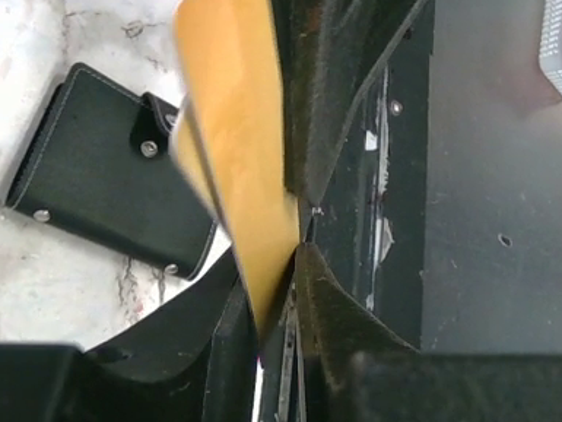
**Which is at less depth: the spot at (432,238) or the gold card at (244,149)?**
gold card at (244,149)

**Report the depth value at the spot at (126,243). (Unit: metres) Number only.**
0.293

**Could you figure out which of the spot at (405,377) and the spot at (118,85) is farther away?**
spot at (118,85)

